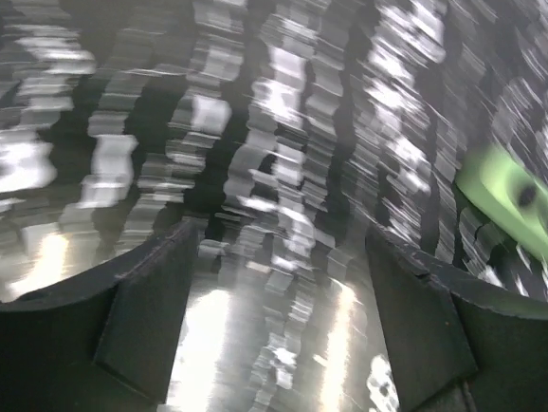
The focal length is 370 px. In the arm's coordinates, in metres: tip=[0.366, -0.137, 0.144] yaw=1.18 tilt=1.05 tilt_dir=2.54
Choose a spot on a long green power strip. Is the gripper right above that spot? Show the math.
Long green power strip: at (495, 183)
Going straight down, the gripper lands at: (220, 238)
Offset right in the image ≈ 0.240 m
Offset up in the image ≈ 0.051 m
Image right, in the arm's axes = (cos(yaw), sin(yaw)) = (cos(1.18), sin(1.18)) = (0.381, 0.925)
Image up, in the arm's axes = (-sin(yaw), cos(yaw)) = (-0.925, 0.381)
Move = offset right * image right + offset up * image up = 0.240 * (0.381, 0.925) + 0.051 * (-0.925, 0.381) = (0.044, 0.241) m
Goal = tip + move = (0.366, -0.137) + (0.044, 0.241) = (0.410, 0.104) m
Length of the move = sqrt(0.044^2 + 0.241^2) = 0.245 m
Lined up (within 0.02 m)? 0.245 >= 0.02, so no
